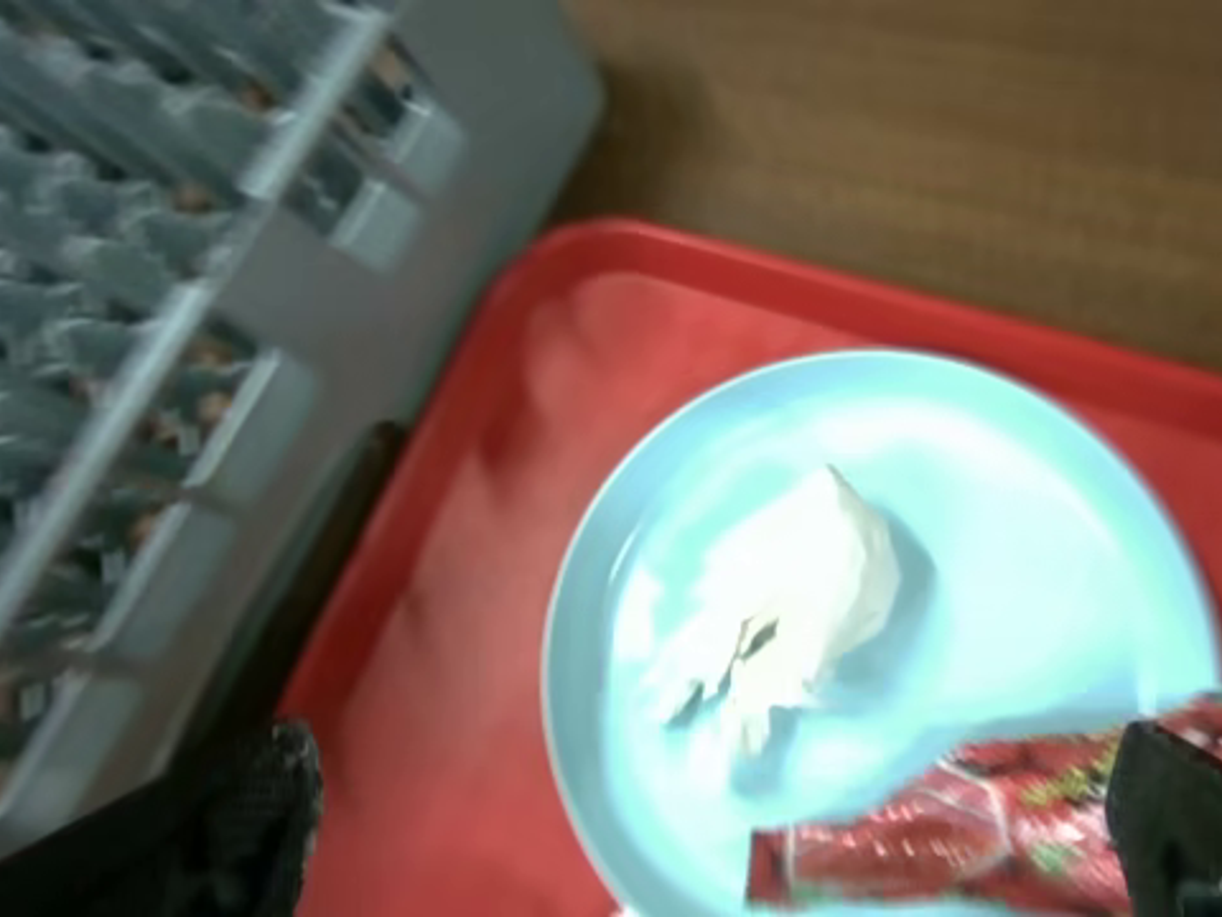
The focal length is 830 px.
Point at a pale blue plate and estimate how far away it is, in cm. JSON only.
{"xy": [1052, 635], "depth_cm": 23.2}
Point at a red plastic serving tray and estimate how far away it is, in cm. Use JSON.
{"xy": [637, 309], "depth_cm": 29.9}
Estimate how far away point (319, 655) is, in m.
0.274
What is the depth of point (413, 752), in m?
0.269
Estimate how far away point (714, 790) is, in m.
0.242
